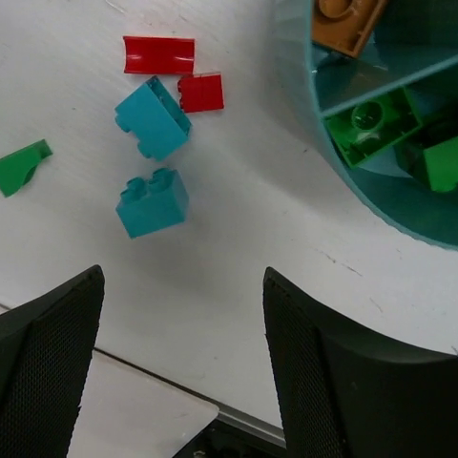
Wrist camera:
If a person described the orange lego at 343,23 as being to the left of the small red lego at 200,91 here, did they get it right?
no
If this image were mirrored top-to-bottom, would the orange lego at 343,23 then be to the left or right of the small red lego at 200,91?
right
